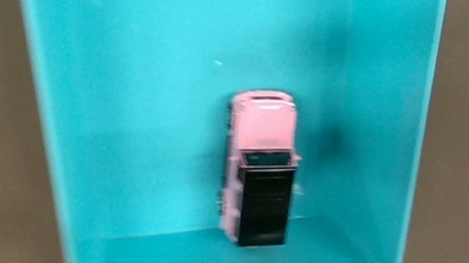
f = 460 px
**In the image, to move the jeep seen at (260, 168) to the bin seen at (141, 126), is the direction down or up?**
Up.

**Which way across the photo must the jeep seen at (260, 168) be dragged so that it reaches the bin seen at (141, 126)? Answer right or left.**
Left.

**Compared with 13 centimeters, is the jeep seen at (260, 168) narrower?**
Yes.

